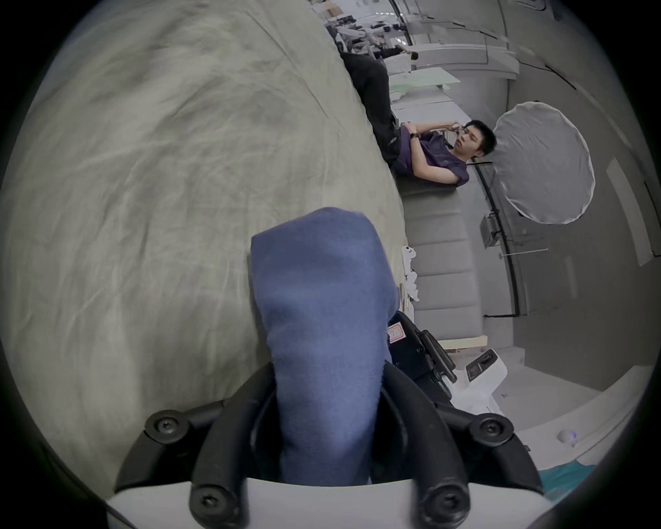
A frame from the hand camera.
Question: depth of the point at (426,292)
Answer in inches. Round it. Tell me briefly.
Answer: The point at (426,292) has a depth from the camera of 34 in.

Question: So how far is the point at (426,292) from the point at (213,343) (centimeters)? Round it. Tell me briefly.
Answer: A string stretched from the point at (426,292) to the point at (213,343) would measure 96 cm.

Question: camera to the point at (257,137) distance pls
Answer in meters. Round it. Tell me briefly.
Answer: The depth of the point at (257,137) is 0.09 m.

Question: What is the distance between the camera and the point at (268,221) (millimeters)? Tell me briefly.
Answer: The z-distance from the camera to the point at (268,221) is 95 mm.

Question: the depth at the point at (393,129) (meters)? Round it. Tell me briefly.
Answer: The z-distance from the camera to the point at (393,129) is 0.67 m.

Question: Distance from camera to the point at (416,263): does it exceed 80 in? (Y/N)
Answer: N

